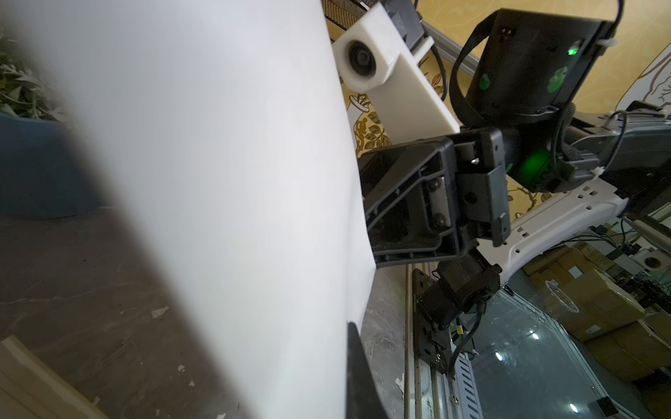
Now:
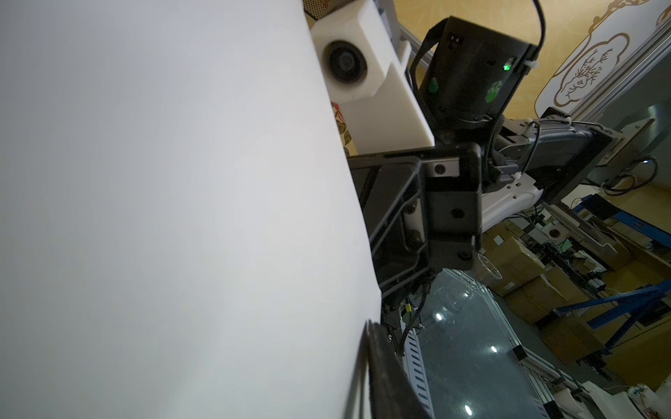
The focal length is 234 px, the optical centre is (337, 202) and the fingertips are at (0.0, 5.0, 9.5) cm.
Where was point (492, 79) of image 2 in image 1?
[554, 66]
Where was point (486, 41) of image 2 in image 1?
[544, 28]
